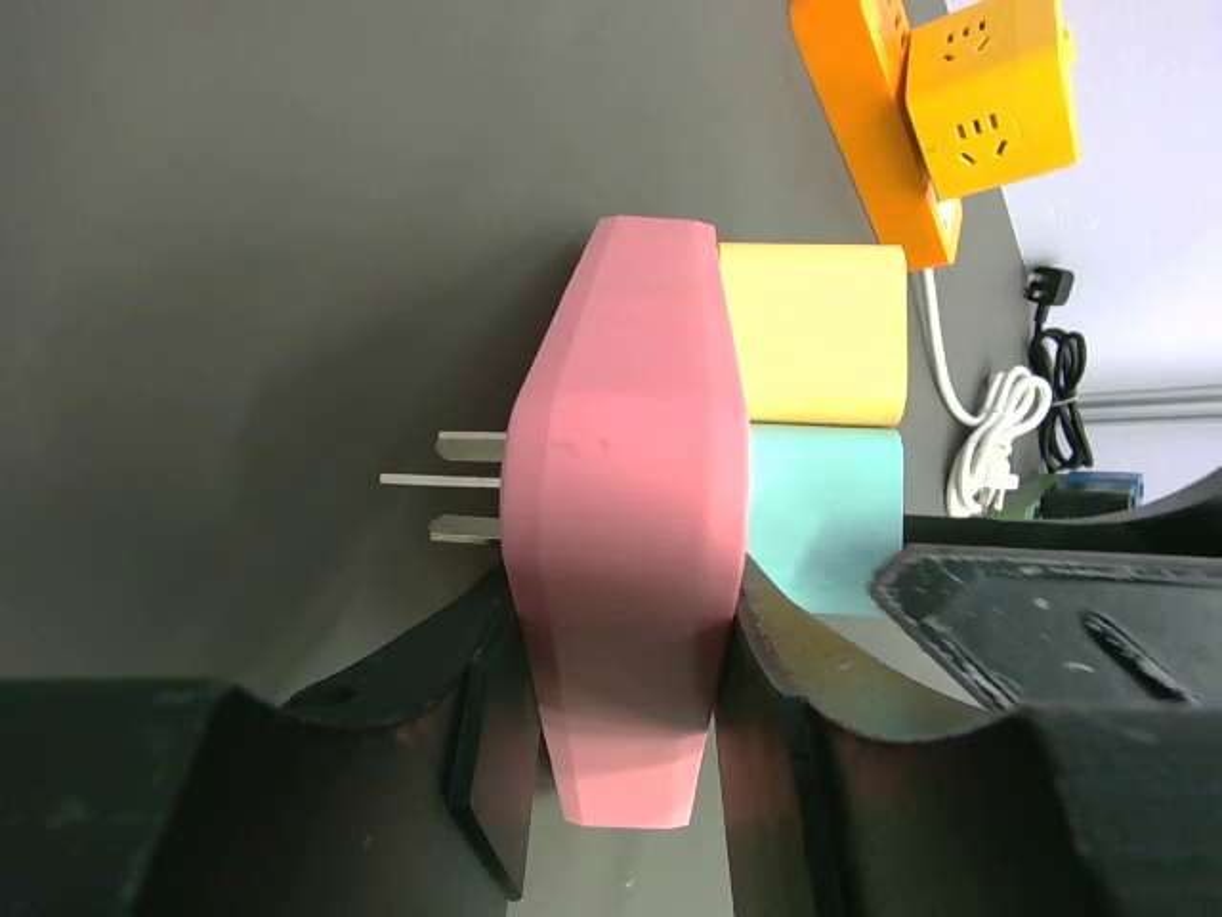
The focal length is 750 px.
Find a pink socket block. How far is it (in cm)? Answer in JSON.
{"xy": [625, 449], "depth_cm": 9.4}
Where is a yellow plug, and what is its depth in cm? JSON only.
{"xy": [990, 86], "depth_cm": 29.8}
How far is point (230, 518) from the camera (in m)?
0.130
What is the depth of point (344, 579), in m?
0.147
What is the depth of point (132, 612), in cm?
11.8
